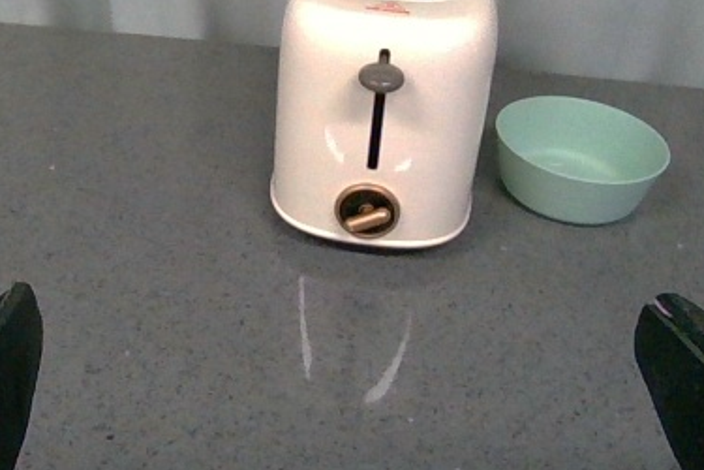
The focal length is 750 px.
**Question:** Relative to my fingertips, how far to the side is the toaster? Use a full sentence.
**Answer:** The left-right offset of the toaster with respect to the end effector is 0.054 m to the right.

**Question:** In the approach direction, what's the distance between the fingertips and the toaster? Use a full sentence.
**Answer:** The remaining forward travel before the fingers are even with the toaster is 0.284 m.

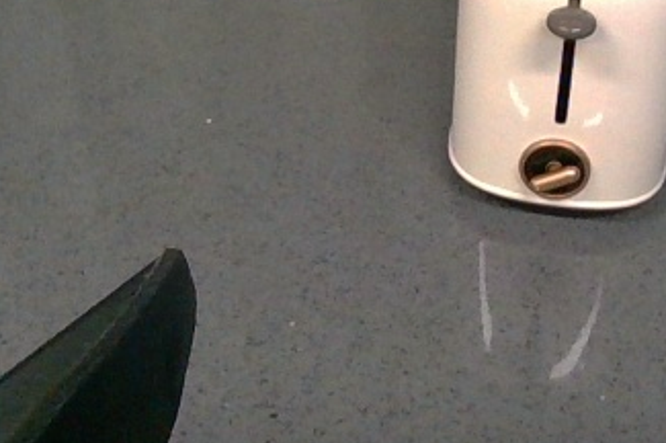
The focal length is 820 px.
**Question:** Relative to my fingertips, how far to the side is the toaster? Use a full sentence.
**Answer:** The left-right offset of the toaster with respect to the end effector is 0.056 m to the right.

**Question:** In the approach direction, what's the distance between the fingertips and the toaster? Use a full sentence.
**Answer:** The remaining forward travel before the fingers are even with the toaster is 0.282 m.

